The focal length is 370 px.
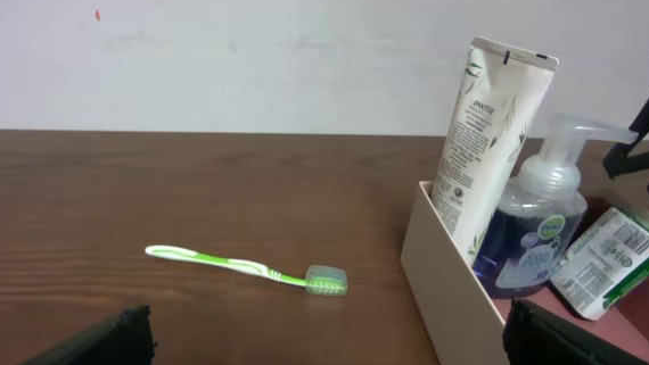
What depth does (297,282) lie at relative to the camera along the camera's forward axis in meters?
0.322

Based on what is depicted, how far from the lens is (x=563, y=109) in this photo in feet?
2.185

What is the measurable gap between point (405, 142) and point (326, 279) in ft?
1.212

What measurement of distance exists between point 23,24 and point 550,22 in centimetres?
75.9

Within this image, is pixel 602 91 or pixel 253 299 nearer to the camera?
pixel 253 299

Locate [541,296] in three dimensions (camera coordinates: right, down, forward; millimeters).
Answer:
(201, 106, 339)

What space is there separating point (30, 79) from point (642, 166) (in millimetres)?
707

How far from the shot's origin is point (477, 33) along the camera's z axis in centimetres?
57.4

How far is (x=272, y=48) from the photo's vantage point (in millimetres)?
545

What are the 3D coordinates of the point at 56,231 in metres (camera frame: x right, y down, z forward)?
(-0.269, 0.049, 0.363)

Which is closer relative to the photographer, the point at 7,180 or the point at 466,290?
the point at 466,290

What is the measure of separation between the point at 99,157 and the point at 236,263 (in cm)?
30.1

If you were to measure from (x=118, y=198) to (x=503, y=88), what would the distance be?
40.5 centimetres

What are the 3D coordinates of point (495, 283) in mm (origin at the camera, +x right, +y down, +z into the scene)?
(149, 88, 320)

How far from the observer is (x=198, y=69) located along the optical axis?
547 millimetres

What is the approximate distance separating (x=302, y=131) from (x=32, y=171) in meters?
0.375

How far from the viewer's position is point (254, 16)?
1.707ft

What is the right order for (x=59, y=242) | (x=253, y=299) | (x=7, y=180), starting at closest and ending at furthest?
(x=253, y=299) < (x=59, y=242) < (x=7, y=180)

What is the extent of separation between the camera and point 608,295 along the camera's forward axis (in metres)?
0.300

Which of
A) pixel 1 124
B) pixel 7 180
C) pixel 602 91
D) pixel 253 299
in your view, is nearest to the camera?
pixel 253 299

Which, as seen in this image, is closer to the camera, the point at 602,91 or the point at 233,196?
the point at 233,196

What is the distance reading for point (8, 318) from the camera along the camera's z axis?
0.274 m

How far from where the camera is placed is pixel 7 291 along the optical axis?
296mm
